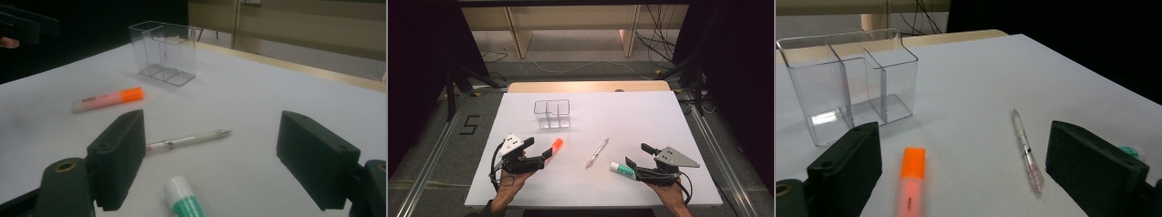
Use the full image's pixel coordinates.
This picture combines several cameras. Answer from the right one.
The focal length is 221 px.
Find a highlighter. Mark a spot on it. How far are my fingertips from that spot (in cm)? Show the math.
Where the fingertips would meet: pixel (965, 132), depth ≈ 11.4 cm
Highlighter: pixel (910, 194), depth ≈ 21.0 cm
Forward = object depth − fingertip depth = 21.0 − 11.4 = 9.6 cm
Right of the fingertips ≈ -4.5 cm
Down from the fingertips ≈ 6.5 cm
Total distance = √(forward² + right² + down²) = √(9.6² + (-4.5)² + 6.5²) = 12.4 cm
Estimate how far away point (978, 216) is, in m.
0.219
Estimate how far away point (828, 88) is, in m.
0.212
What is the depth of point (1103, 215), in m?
0.070
